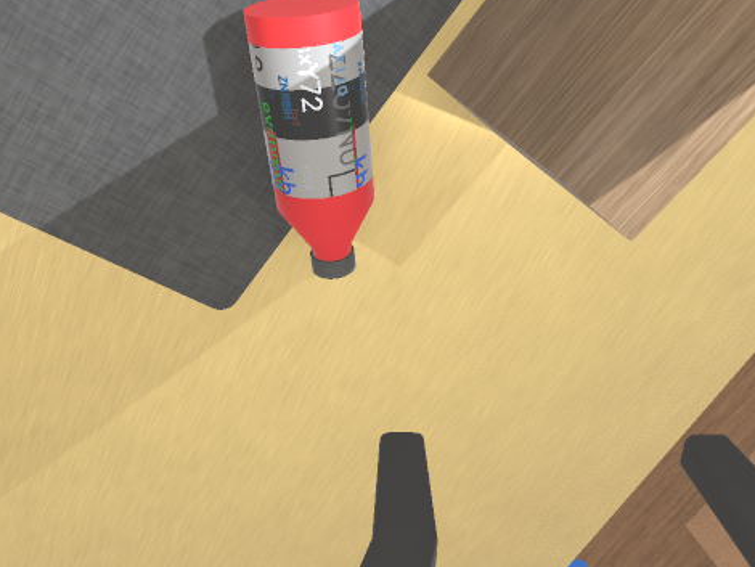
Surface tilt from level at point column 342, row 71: 26°
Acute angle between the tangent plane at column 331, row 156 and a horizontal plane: 3°
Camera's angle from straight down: 36°
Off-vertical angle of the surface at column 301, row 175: 58°
